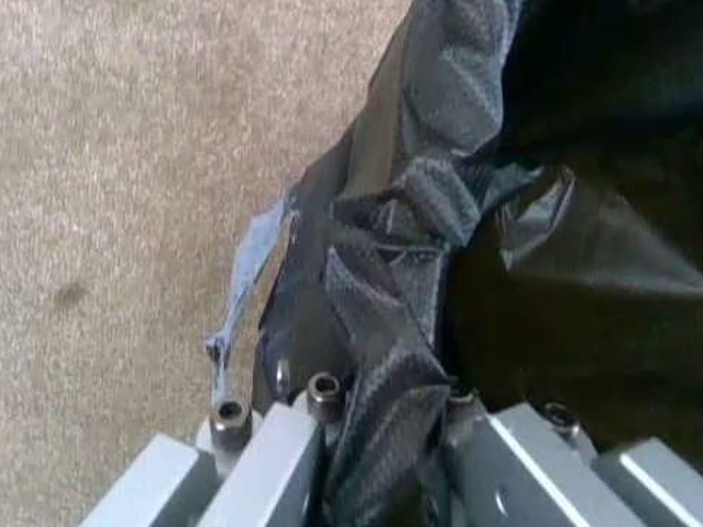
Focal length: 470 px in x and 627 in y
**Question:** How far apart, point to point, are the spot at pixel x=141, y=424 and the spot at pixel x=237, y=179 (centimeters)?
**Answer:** ~15.0 cm.

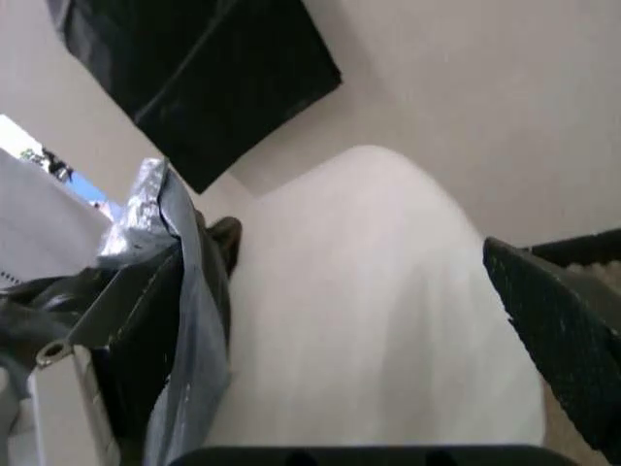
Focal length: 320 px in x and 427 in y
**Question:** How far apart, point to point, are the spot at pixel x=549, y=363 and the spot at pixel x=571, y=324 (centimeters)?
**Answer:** ~1.3 cm.

